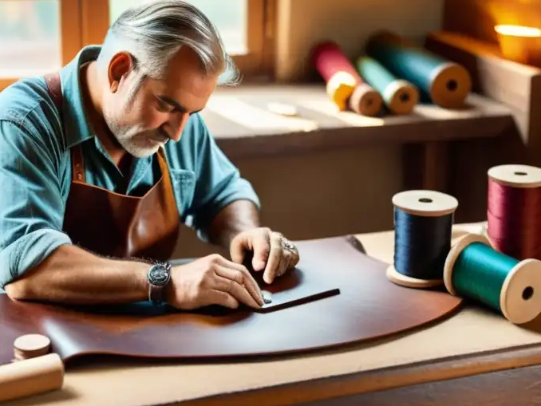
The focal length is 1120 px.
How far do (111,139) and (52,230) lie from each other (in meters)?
0.39

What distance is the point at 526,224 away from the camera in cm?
293

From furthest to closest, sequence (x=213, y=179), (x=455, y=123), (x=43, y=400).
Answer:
(x=455, y=123) → (x=213, y=179) → (x=43, y=400)

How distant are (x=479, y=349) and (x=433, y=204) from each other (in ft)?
1.37

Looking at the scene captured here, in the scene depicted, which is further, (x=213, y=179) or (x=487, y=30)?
(x=487, y=30)

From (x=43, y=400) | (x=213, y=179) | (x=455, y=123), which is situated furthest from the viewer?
(x=455, y=123)

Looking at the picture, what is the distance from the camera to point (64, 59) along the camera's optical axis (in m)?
4.35

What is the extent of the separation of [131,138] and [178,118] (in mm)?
143

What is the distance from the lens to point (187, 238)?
426cm

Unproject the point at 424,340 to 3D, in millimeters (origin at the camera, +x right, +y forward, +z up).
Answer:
(361, 2637, -323)

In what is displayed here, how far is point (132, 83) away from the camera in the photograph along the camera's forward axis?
9.30 ft

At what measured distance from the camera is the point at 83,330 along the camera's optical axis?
2570 mm

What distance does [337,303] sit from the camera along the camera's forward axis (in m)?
2.80

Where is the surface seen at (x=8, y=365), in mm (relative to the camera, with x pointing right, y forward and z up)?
(-550, 2339, -342)

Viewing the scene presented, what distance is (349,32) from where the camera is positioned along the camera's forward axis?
463 centimetres

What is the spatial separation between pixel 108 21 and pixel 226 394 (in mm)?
2354

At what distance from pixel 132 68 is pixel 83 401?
3.02 ft

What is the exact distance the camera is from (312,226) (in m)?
4.52

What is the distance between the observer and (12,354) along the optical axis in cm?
247

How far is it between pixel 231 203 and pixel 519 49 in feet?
5.02

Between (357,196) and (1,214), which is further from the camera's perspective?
(357,196)

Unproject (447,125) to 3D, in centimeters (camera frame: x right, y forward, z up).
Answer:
(66, 422, 29)

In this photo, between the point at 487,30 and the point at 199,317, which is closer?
the point at 199,317
